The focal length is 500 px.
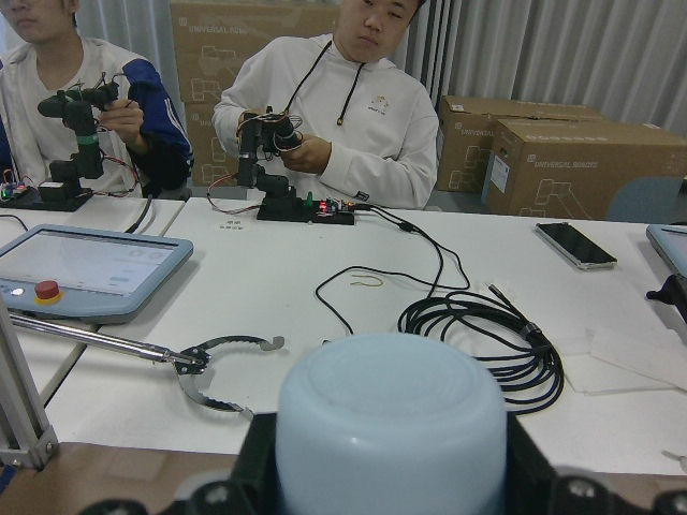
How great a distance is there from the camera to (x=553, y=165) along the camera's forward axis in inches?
95.05

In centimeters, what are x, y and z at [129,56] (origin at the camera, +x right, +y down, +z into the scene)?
(-58.8, -54.7, 135.3)

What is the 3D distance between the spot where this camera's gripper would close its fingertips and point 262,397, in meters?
0.472

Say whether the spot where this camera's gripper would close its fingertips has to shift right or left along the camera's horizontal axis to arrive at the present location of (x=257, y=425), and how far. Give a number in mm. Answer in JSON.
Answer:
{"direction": "left", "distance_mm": 37}

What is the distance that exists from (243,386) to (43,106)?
27.13 inches

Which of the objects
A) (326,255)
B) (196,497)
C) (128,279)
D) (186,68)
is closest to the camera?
(196,497)

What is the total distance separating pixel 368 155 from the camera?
125.1 cm

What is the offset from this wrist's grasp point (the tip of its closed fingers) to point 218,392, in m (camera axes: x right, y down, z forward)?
(-0.167, 0.106, 0.448)

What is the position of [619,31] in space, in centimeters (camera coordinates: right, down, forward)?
(158.4, -130.7, 287.0)

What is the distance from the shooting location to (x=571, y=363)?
686 mm

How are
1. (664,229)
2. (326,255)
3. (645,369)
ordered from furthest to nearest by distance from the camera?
1. (664,229)
2. (326,255)
3. (645,369)

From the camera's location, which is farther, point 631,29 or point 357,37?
point 631,29

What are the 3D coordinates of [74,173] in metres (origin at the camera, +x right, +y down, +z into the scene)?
(-0.536, -0.167, 0.986)

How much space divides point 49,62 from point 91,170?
1.470ft

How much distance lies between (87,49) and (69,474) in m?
1.193

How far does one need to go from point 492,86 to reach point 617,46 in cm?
74.4

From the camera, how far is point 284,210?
100.5 centimetres

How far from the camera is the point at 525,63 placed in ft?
9.691

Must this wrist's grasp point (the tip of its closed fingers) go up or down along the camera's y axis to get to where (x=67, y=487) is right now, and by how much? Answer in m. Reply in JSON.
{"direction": "down", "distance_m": 0.133}

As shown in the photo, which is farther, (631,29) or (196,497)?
(631,29)

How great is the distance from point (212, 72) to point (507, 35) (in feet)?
5.506

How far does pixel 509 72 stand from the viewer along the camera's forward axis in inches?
117.22

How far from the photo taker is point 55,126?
121.2cm

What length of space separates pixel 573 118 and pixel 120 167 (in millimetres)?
2459

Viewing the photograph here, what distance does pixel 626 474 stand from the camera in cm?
45.2

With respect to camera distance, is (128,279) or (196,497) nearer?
(196,497)

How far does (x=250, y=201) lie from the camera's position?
3.499 ft
